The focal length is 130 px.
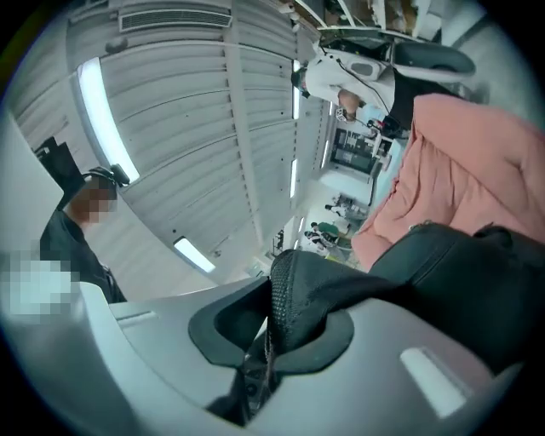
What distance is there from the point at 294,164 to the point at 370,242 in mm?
3134

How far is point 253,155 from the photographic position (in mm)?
2547

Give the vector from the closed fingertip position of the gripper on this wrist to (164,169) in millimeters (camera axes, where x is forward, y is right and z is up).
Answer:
(1238, -1429, 650)

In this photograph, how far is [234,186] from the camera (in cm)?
256.9

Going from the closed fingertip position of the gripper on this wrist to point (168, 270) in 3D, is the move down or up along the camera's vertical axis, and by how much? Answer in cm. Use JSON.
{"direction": "down", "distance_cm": 102.8}

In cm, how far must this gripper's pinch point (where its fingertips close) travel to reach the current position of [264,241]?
451.7

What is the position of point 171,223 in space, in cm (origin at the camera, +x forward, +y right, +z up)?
(173.6, -162.9, -14.9)

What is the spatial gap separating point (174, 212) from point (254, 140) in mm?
1976

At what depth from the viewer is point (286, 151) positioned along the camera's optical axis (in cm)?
346.0

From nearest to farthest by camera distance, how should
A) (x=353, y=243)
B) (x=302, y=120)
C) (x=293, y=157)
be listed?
(x=353, y=243), (x=302, y=120), (x=293, y=157)

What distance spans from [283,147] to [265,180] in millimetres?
1077

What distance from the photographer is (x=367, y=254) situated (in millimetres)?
448

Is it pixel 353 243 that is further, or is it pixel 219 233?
pixel 219 233

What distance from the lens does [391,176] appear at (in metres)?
1.052

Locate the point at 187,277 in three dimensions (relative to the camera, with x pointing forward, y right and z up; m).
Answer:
(2.435, -1.953, -1.434)

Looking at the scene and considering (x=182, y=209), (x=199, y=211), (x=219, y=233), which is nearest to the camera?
(x=182, y=209)

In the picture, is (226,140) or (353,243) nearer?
(353,243)

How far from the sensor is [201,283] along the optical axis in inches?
114.47

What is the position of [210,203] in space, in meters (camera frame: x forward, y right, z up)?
(2.248, -1.170, 0.192)

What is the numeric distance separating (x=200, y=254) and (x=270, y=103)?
3.232 meters

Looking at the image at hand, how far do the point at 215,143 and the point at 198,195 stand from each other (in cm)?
89.4

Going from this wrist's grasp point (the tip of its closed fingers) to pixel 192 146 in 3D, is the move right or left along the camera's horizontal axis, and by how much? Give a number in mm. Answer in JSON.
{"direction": "left", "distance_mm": 1137}

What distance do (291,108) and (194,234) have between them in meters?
3.693

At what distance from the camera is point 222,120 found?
5.480 feet

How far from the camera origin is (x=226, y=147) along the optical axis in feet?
6.479

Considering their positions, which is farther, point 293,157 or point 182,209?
point 293,157

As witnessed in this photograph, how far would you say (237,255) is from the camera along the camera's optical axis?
3800 millimetres
